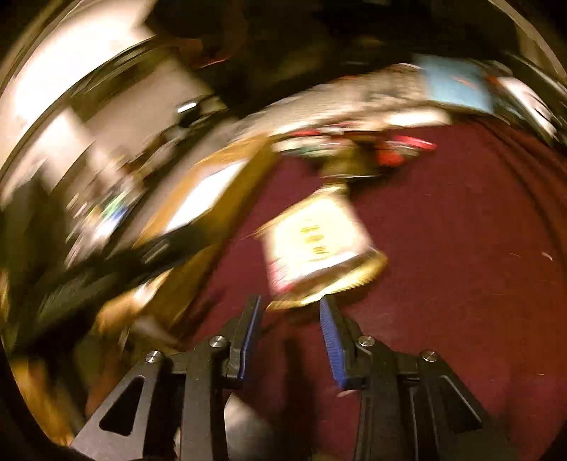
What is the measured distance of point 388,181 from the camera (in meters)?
0.179

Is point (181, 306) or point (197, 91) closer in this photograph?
point (181, 306)

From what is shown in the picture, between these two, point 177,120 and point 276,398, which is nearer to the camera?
point 276,398

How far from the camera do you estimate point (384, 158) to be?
0.175 metres

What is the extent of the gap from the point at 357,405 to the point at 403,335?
4.7 centimetres

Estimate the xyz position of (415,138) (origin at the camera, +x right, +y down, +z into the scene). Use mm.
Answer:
(140, -114, 192)

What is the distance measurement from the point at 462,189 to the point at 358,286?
11.7 cm

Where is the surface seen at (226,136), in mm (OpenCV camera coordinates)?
(-388, -672, 1230)

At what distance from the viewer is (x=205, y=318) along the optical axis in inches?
7.63

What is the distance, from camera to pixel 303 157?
0.805 feet

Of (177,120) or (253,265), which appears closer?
(253,265)

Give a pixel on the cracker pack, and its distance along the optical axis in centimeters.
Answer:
(315,245), 15.0 centimeters

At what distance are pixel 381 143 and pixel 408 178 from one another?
0.138ft

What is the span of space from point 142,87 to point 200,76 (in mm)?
1469

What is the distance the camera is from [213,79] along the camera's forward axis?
0.398m

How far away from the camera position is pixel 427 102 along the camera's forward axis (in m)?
0.199

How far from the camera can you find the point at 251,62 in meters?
0.341

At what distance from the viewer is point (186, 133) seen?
4.177ft
